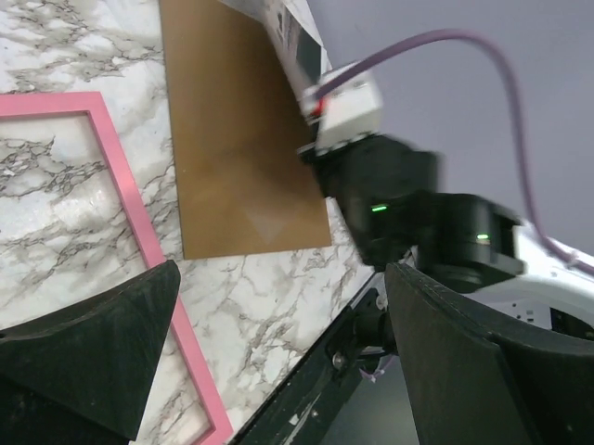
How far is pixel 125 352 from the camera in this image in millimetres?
103

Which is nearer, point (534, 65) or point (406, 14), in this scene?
point (534, 65)

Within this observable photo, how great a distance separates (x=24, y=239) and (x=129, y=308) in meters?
0.321

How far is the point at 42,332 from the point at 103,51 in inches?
17.95

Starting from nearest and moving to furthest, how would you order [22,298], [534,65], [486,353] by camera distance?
[486,353], [22,298], [534,65]

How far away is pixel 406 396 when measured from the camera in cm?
79.0

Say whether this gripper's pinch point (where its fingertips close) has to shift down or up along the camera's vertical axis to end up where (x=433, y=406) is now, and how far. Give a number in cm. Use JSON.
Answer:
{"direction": "down", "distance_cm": 3.1}

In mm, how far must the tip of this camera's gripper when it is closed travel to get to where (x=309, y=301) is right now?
486

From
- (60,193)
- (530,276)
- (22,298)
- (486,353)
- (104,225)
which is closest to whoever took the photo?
(486,353)

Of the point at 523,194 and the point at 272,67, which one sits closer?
the point at 272,67

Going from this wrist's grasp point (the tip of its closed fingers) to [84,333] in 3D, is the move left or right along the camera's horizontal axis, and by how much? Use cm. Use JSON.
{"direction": "left", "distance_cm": 4.3}

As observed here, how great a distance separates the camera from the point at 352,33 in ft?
2.502

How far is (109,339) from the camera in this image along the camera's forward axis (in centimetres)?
9.4

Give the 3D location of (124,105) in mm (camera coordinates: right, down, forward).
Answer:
(-213, -148, 439)

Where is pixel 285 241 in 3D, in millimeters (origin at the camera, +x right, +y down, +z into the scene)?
(-23, 24, 598)

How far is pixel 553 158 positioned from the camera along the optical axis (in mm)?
658

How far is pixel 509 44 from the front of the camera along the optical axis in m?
0.623

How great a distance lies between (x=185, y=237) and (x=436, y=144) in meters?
0.560

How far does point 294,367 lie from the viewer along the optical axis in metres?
0.587

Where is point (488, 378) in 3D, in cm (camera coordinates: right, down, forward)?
(3.8, 3.0, 7.2)

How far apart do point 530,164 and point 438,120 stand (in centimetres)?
19.1

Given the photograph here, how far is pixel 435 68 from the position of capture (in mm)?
702

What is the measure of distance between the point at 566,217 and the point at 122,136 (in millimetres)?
771

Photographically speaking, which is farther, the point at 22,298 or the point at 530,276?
the point at 22,298

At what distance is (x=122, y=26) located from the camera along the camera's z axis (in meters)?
0.452

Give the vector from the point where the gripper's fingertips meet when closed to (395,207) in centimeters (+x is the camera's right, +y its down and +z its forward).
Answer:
(7.8, -3.3, 12.0)

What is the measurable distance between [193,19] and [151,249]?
13.96 inches
